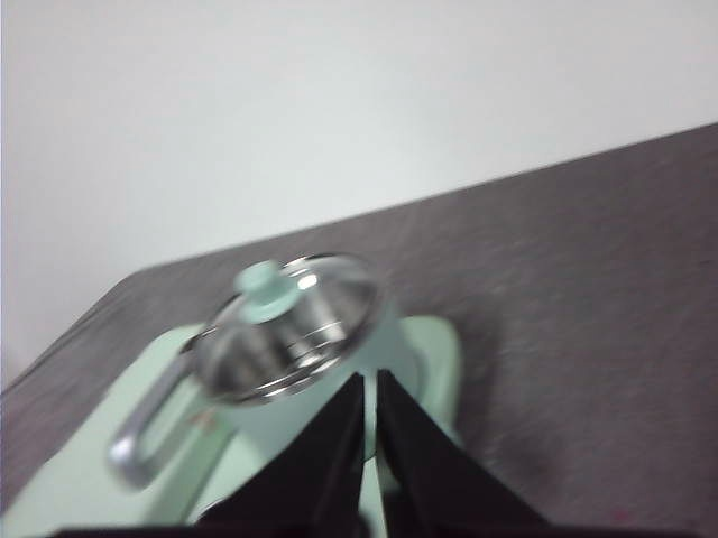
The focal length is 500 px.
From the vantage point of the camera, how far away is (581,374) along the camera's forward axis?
403 mm

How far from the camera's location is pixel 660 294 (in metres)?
0.438

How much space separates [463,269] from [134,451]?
383 millimetres

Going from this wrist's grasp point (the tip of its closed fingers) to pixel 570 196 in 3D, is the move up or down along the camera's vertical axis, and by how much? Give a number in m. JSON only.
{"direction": "up", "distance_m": 0.117}

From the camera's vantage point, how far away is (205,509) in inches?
14.18

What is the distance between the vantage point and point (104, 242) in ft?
3.540

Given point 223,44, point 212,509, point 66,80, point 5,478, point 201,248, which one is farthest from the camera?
point 201,248

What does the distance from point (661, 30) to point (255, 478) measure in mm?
703

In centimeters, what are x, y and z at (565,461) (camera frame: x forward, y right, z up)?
(34.9, 13.6, -13.3)

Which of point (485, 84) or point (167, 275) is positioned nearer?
point (485, 84)

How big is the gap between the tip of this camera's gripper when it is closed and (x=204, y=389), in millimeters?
255

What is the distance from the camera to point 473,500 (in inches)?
2.77

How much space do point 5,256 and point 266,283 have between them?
3.803 ft

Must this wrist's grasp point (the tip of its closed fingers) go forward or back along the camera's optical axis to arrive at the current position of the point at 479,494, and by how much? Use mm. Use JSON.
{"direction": "back", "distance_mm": 51}

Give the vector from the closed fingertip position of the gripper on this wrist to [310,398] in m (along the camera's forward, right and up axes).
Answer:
(0.191, -0.037, -0.052)

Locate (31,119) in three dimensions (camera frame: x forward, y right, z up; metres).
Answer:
(0.937, -0.621, 0.275)

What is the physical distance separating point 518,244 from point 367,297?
27.4 centimetres

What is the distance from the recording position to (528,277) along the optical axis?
0.530m

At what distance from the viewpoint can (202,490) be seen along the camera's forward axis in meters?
0.388

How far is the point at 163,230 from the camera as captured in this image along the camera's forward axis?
1012mm

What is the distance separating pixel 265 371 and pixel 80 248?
91.4cm

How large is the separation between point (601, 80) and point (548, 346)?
1.293 ft

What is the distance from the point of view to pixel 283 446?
0.336 meters

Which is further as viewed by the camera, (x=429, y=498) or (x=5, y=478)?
(x=5, y=478)

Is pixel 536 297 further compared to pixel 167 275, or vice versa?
pixel 167 275

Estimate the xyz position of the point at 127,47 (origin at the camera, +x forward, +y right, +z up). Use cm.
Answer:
(81.0, -38.3, 35.1)

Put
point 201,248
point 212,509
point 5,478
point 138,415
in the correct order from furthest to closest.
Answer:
point 201,248 > point 5,478 > point 138,415 > point 212,509
